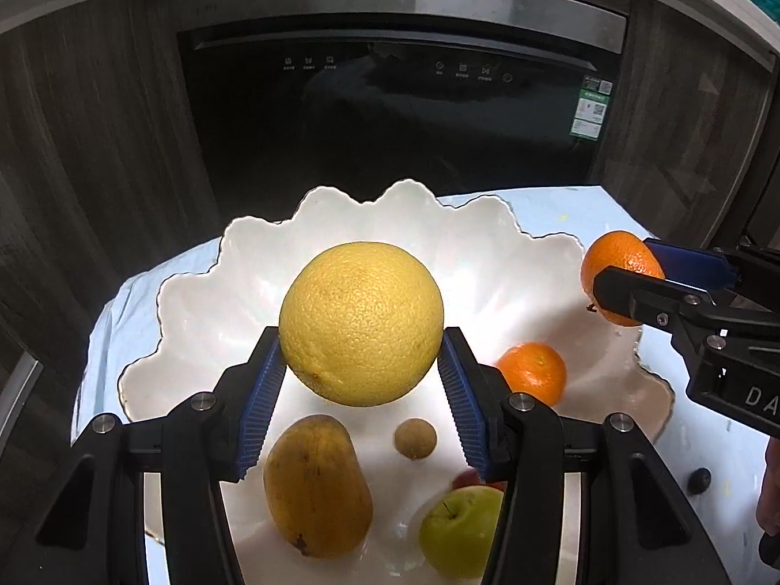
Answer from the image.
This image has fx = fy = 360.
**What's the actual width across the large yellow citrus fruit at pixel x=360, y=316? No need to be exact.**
about 5 centimetres

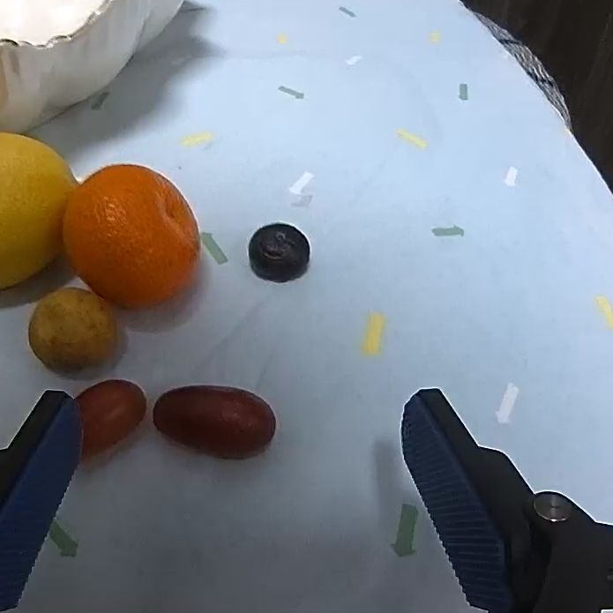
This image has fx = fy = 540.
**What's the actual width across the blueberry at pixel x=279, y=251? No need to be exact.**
about 2 centimetres

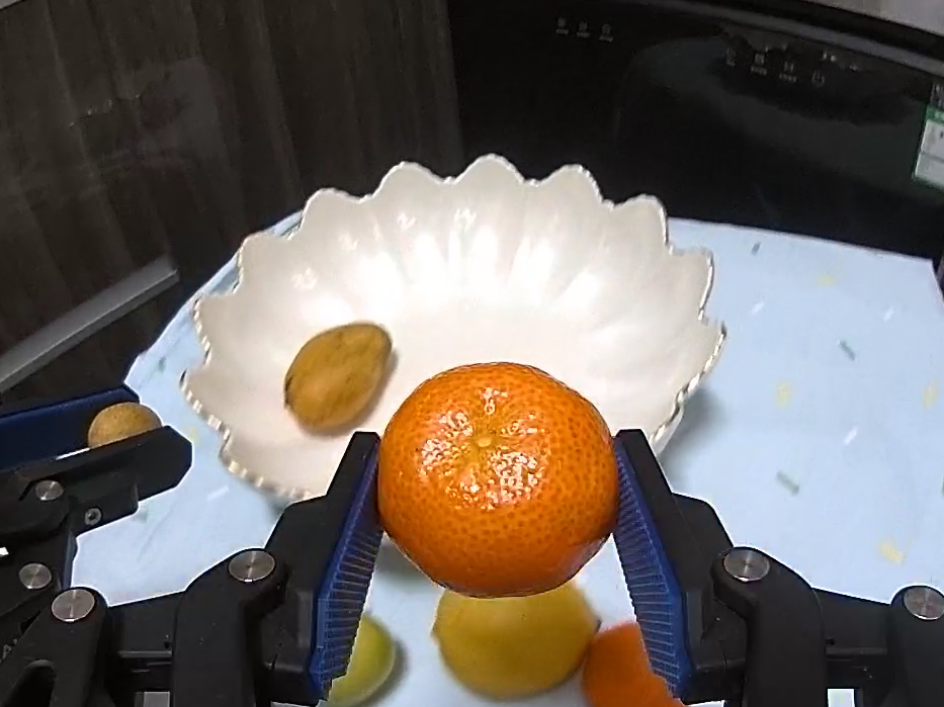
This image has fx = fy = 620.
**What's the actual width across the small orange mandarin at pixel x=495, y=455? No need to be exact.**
about 4 centimetres

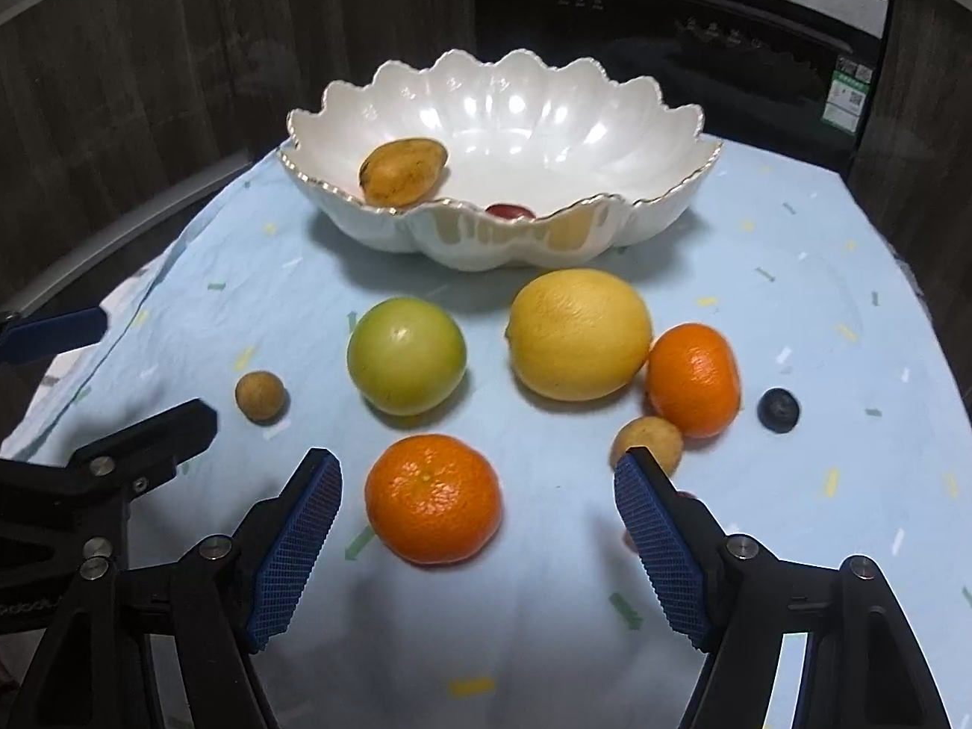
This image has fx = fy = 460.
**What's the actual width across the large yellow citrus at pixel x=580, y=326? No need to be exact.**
about 6 centimetres

